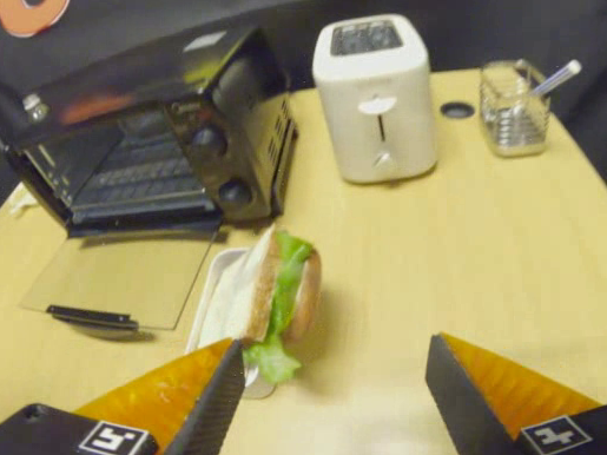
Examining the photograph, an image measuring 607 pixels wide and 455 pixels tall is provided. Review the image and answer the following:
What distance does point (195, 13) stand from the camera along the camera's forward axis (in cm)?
61.3

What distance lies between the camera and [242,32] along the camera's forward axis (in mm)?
424

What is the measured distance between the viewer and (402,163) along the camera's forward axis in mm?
413

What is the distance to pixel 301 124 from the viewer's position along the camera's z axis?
576 mm

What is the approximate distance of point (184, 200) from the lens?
46.2 centimetres

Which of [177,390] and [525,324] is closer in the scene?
[177,390]

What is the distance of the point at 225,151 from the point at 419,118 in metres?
0.202

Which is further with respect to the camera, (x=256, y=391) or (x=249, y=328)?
(x=256, y=391)

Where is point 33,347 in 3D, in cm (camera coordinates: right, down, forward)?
(-38.0, 20.1, 40.6)

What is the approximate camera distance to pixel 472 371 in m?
0.112

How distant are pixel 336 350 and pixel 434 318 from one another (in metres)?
0.091

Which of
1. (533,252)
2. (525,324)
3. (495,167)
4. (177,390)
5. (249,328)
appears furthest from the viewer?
(495,167)

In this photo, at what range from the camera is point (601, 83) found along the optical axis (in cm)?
56.8

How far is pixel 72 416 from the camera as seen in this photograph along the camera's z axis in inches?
2.98

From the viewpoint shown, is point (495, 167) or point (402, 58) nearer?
point (402, 58)

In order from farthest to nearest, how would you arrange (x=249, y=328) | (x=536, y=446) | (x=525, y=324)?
(x=525, y=324) → (x=249, y=328) → (x=536, y=446)

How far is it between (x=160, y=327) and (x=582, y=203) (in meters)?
0.489

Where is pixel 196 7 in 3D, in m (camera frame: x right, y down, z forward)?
(-0.219, -0.482, 0.604)

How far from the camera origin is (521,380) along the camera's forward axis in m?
0.101

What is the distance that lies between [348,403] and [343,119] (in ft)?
1.015

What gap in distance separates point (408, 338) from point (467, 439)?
21.6 centimetres

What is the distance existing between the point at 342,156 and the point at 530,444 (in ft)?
1.299

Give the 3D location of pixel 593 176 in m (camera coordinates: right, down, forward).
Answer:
(0.348, -0.061, 0.353)
